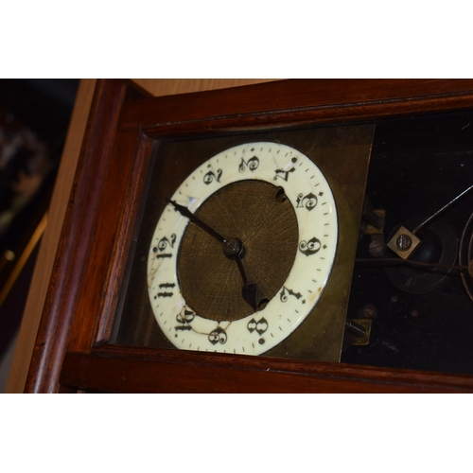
The clock dial at column 254, row 269 lies at a distance from the minute hand at column 207, row 229 of about 5.2cm.
From the image, the width of the clock dial is estimated at 16.7cm.
